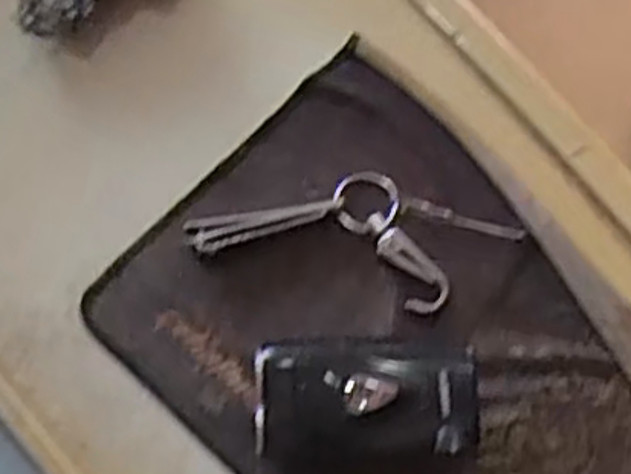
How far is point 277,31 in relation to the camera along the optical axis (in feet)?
1.521

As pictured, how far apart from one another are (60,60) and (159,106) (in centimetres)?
5.3

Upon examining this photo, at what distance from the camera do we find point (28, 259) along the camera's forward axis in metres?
0.436

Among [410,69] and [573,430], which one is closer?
[573,430]

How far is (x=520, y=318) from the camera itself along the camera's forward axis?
41.3 cm

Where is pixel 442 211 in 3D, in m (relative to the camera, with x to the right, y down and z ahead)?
(0.058, -0.012, 0.426)

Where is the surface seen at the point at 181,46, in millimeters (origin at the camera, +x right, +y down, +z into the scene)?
(-67, -96, 465)

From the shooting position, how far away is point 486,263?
0.419 metres

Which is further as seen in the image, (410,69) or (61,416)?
(410,69)

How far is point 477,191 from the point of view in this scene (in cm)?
43.1

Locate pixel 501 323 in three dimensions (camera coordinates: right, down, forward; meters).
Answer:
(0.083, 0.039, 0.414)

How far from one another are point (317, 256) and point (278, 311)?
0.100 ft

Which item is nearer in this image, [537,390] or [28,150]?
[537,390]

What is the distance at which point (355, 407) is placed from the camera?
381 mm

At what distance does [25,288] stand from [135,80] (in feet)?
0.381

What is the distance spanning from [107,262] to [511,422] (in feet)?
0.650

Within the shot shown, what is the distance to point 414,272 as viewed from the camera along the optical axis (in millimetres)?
413

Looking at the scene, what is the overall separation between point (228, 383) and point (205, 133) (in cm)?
12.9

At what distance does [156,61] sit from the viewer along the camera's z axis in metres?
0.464

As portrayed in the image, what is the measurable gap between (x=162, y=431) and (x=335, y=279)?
0.334 ft

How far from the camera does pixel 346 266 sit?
423mm
